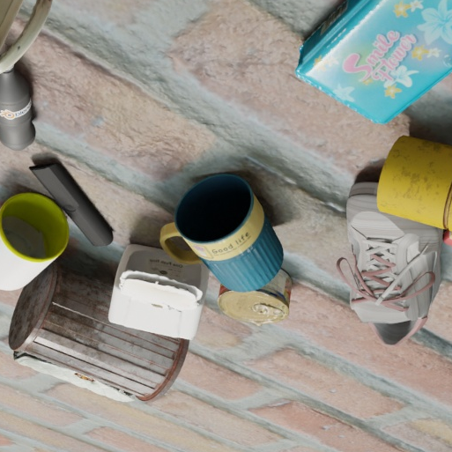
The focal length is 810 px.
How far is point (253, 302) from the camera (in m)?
0.942
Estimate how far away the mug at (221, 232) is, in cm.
83.5
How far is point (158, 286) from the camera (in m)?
0.848
